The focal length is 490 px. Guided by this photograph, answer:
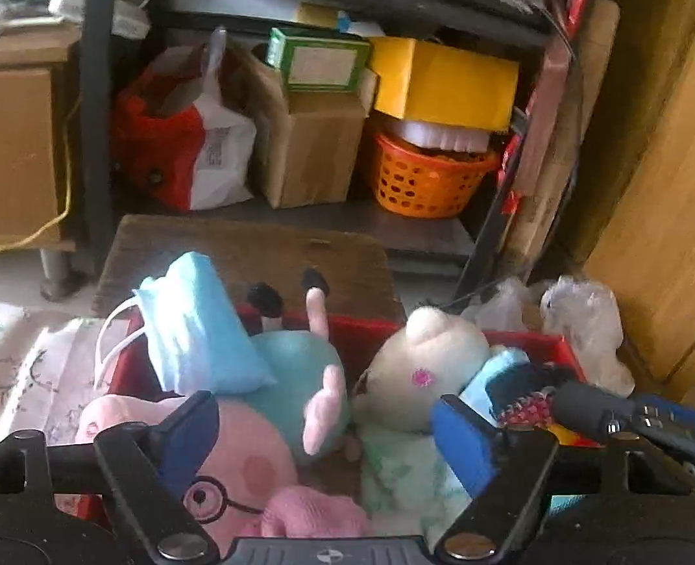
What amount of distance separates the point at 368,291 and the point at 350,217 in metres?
0.32

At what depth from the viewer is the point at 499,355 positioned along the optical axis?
253 mm

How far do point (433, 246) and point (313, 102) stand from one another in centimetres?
28.3

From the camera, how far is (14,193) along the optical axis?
50.3 centimetres

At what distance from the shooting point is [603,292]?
0.59 metres

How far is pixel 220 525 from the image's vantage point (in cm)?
16.6

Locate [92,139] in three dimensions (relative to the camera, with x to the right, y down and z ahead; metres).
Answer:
(-0.296, -0.168, 0.494)

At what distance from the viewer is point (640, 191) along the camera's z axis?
67.9 cm

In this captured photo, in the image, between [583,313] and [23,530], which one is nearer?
[23,530]

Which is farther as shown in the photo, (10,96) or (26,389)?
(10,96)

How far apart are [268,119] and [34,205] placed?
341 millimetres

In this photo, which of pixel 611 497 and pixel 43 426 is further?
pixel 43 426

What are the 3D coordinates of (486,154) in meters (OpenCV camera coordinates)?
(0.231, -0.212, 0.764)

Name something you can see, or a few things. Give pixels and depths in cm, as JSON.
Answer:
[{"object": "light blue pouch", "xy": [201, 335], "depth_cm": 18.7}, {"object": "dark wooden stool", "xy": [252, 255], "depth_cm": 44.3}, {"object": "floral cloth", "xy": [6, 347], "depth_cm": 27.2}, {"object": "cluttered black shelf rack", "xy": [96, 112], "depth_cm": 47.4}, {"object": "floral dress", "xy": [401, 483], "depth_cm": 24.1}, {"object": "red box", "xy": [376, 332], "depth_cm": 28.0}]

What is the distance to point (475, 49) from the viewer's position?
2.045 ft

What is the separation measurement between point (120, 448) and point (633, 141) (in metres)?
0.84

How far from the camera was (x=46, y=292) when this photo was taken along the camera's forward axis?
0.61 m

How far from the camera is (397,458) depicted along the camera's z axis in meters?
0.26
